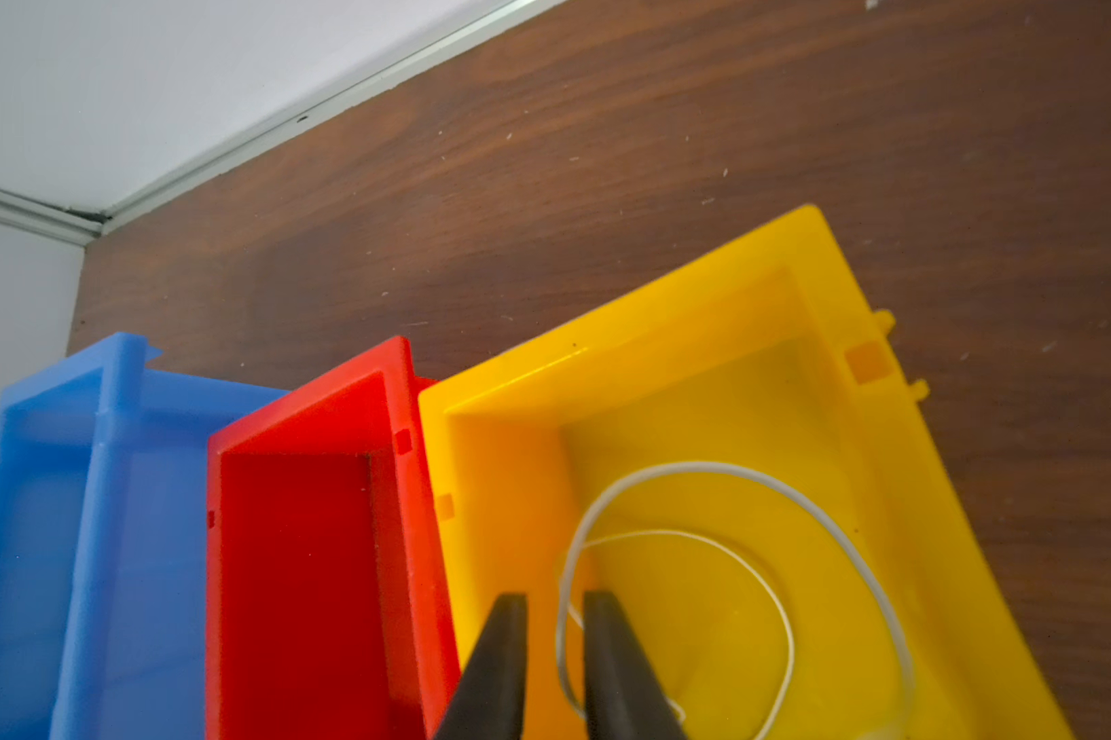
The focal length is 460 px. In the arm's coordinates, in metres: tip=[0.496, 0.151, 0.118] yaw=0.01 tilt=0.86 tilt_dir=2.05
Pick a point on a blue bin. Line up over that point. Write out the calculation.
Blue bin: at (77, 660)
Going straight down, the gripper lands at: (651, 565)
Error right in the image ~ -0.176 m
Error up in the image ~ -0.029 m
Image right, in the arm's axes = (cos(yaw), sin(yaw)) = (cos(0.01), sin(0.01)) = (1.000, 0.010)
Image up, in the arm's axes = (-sin(yaw), cos(yaw)) = (-0.010, 1.000)
Move = error right * image right + error up * image up = -0.176 * (1.000, 0.010) + (-0.029) * (-0.010, 1.000) = (-0.176, -0.031) m
New position = tip + move = (0.496, 0.151) + (-0.176, -0.031) = (0.320, 0.120) m
Length of the move = sqrt((-0.176)**2 + (-0.031)**2) = 0.179 m
Lined up before the move (within 0.02 m)? 0.179 >= 0.02, so no
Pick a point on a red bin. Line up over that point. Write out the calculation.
Red bin: at (331, 635)
Going straight down, the gripper lands at: (651, 565)
Error right in the image ~ -0.147 m
Error up in the image ~ -0.036 m
Image right, in the arm's axes = (cos(yaw), sin(yaw)) = (cos(0.01), sin(0.01)) = (1.000, 0.010)
Image up, in the arm's axes = (-sin(yaw), cos(yaw)) = (-0.010, 1.000)
Move = error right * image right + error up * image up = -0.147 * (1.000, 0.010) + (-0.036) * (-0.010, 1.000) = (-0.147, -0.037) m
New position = tip + move = (0.496, 0.151) + (-0.147, -0.037) = (0.349, 0.114) m
Length of the move = sqrt((-0.147)**2 + (-0.037)**2) = 0.152 m
Lined up before the move (within 0.02 m)? 0.152 >= 0.02, so no
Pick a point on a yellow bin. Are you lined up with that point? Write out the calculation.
Yellow bin: at (738, 364)
Going straight down, the gripper lands at: (651, 565)
Error right in the image ~ 0.038 m
Error up in the image ~ 0.069 m
Image right, in the arm's axes = (cos(yaw), sin(yaw)) = (cos(0.01), sin(0.01)) = (1.000, 0.010)
Image up, in the arm's axes = (-sin(yaw), cos(yaw)) = (-0.010, 1.000)
Move = error right * image right + error up * image up = 0.038 * (1.000, 0.010) + 0.069 * (-0.010, 1.000) = (0.037, 0.069) m
New position = tip + move = (0.496, 0.151) + (0.037, 0.069) = (0.533, 0.220) m
Length of the move = sqrt(0.037**2 + 0.069**2) = 0.078 m
Lined up (within 0.02 m)? 0.078 >= 0.02, so no
